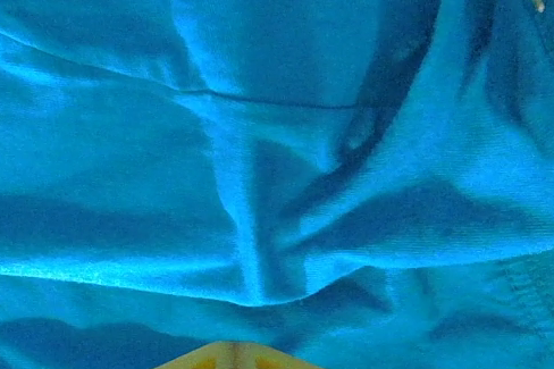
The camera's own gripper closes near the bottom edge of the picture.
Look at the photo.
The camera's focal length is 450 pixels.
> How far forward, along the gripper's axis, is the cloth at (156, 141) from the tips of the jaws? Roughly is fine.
5 centimeters
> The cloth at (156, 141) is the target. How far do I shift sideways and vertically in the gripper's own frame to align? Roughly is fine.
left: 2 centimeters, up: 3 centimeters
